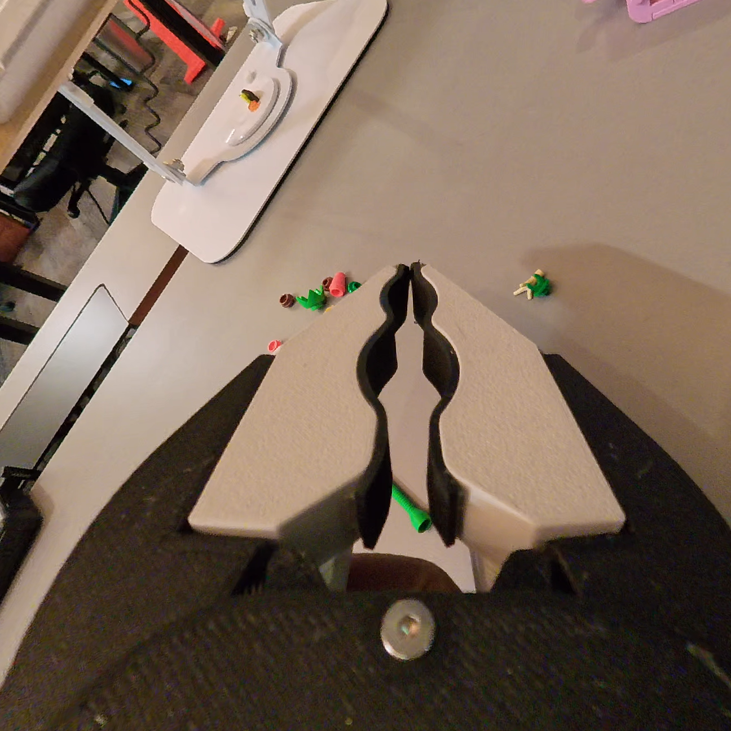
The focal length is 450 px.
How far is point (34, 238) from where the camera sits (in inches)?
132.79

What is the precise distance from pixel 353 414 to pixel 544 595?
0.042 m

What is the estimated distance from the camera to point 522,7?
0.692ft

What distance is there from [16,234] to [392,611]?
4.222 meters

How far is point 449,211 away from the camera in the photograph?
20.1 centimetres

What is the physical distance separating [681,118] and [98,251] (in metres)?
0.488

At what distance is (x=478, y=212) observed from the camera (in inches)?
7.50

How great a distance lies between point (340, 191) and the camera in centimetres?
25.7

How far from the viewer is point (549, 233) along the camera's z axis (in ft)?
0.543

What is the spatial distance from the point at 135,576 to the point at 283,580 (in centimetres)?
1.9

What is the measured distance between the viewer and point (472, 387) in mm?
88

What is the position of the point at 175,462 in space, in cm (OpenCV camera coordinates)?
(-3.0, 1.5, 8.0)

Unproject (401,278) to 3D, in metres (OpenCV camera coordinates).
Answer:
(0.011, -0.025, 0.123)

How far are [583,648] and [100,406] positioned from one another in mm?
363

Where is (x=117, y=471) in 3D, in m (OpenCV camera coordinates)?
(-0.147, 0.061, 0.304)

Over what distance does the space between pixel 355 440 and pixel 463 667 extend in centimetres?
3.7

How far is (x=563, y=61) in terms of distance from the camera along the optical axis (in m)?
0.185

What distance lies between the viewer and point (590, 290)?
0.491 ft
